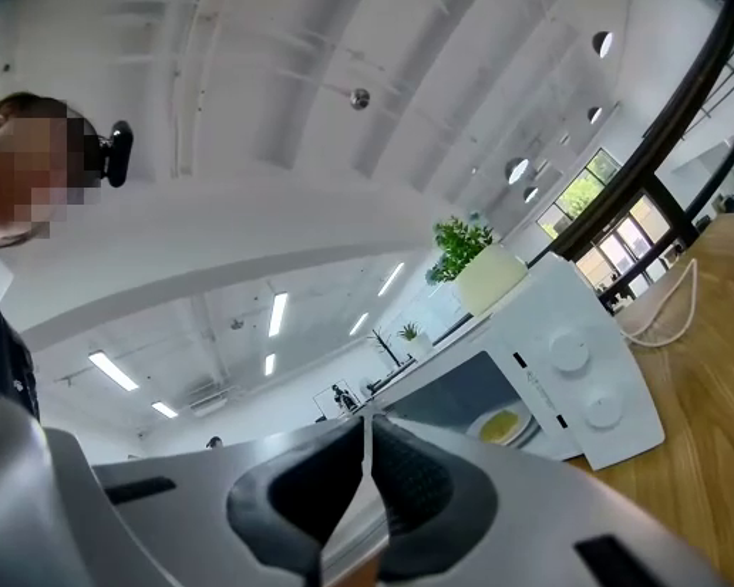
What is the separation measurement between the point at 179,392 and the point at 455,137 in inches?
289.22

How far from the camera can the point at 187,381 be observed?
3369 mm

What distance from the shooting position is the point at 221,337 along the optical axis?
3.385m

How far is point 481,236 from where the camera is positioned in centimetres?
33.3

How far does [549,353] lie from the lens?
0.162 m

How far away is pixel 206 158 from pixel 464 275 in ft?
8.361

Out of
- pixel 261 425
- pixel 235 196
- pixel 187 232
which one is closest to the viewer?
pixel 187 232

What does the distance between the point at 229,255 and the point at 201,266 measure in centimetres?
20.9

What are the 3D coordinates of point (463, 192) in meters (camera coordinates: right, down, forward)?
(2.157, -2.321, 4.443)

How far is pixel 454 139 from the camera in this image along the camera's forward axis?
3.326 m

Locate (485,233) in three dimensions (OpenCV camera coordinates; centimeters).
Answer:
(19.9, -10.3, 33.2)

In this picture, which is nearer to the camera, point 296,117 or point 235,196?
point 235,196

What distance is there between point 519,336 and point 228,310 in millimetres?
3870

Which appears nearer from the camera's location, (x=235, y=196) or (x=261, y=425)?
(x=235, y=196)

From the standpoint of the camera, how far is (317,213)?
2079mm

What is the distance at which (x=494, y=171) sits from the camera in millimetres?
4230

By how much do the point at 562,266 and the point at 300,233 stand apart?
6.046 feet

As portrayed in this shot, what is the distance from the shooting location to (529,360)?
0.608ft

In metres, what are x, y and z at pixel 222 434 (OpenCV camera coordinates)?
(-3.330, 3.149, 3.752)

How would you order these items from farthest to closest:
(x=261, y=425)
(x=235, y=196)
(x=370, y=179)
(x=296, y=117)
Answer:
(x=261, y=425) > (x=370, y=179) > (x=296, y=117) > (x=235, y=196)

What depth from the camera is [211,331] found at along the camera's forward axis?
10.372 ft

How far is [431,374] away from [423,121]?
387.4 cm

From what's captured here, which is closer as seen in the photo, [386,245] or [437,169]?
[386,245]
